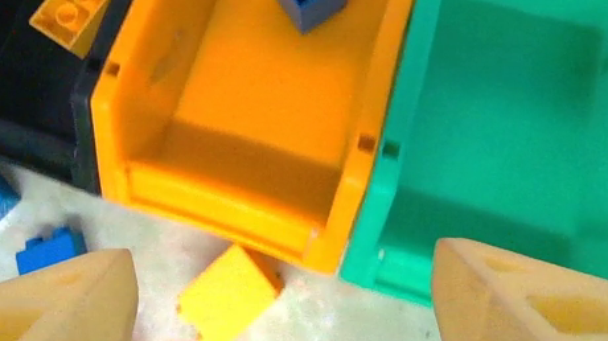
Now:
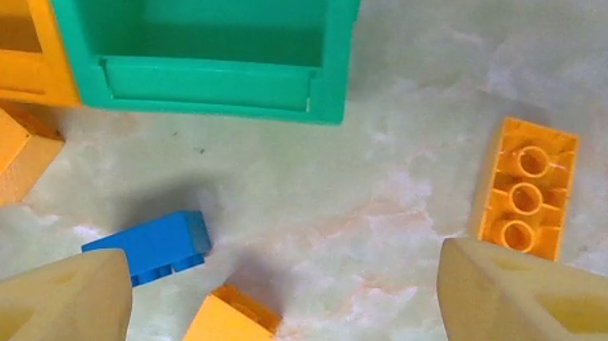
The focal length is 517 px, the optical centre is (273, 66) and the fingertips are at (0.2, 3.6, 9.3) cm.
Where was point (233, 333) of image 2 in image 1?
out of view
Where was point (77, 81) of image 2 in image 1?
[345, 261]
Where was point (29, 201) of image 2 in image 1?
[241, 340]
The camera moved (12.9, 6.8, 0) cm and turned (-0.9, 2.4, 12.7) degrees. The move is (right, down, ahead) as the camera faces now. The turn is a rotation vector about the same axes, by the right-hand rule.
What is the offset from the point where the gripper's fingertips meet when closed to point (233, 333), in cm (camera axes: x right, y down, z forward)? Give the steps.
Match in image 1: out of view, so can't triangulate
Estimated depth: about 20.6 cm
Right of the camera = (x - centre x) * depth / focal length = (233 - 273) * 20.6 / 517 = -1.6 cm
Down from the camera = (y - centre y) * depth / focal length = (333 - 66) * 20.6 / 517 = 10.6 cm
From the fingertips = (right, down, depth) - fingertips = (-1.6, 10.6, 20.6) - (0.2, 3.6, 9.3) = (-1.8, 7.0, 11.3) cm
Would closing now pinch that exact spot? no
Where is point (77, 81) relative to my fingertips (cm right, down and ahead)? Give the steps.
Match in image 1: (345, 261)
Lens distortion: small
With the camera's turn undone = (345, 261) rotated by (0.9, -2.4, -12.7) degrees = (363, 233)
Parallax in x = 363 - 77 = 286 px
Pixels from centre = 363 - 273 = 90 px
Depth = (focal length * move right - pixels from centre * move ahead) / parallax = (517 * 12.9 - 90 * 0) / 286 = (6669.3 - 0) / 286 = 6669.3 / 286 = 23.3 cm
Right of the camera = (x - centre x) * depth / focal length = (77 - 273) * 23.3 / 517 = -8.8 cm
Down from the camera = (y - centre y) * depth / focal length = (81 - 66) * 23.3 / 517 = 0.7 cm
From the fingertips = (right, down, depth) - fingertips = (-8.8, 0.7, 23.3) - (0.2, 3.6, 9.3) = (-9.0, -2.9, 14.0) cm
Would closing now pinch that exact spot? no
